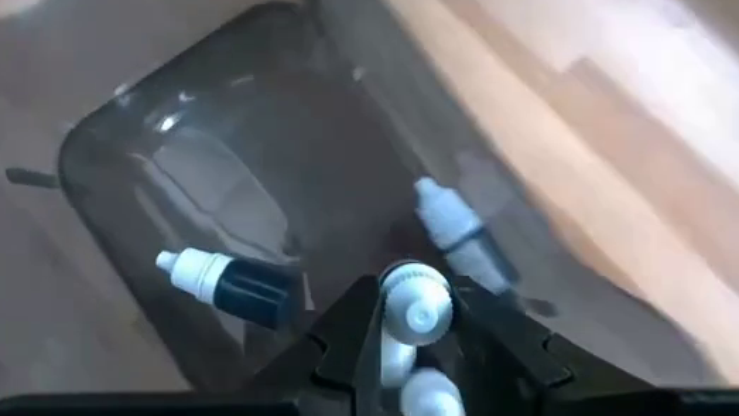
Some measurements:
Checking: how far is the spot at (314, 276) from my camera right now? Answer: Its depth is about 7.0 inches.
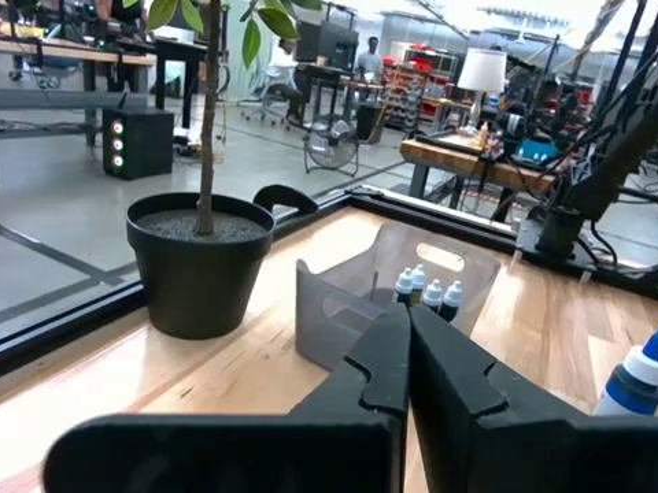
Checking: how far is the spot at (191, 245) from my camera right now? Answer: Its depth is about 13.4 inches.
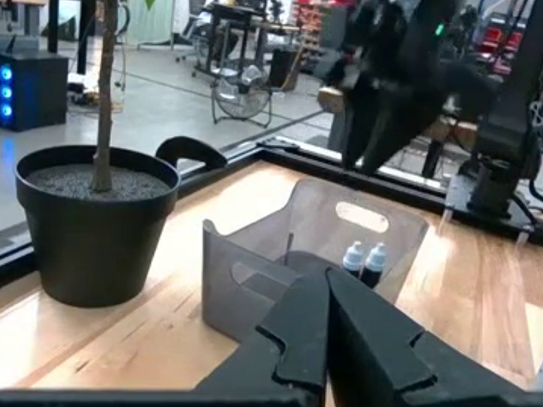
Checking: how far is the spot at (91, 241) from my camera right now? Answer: Its depth is about 13.7 inches.
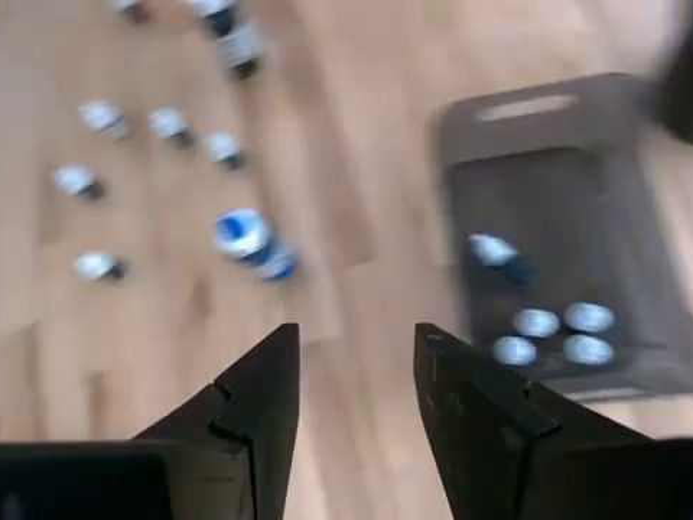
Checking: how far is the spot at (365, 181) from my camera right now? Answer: Its depth is about 15.4 inches.
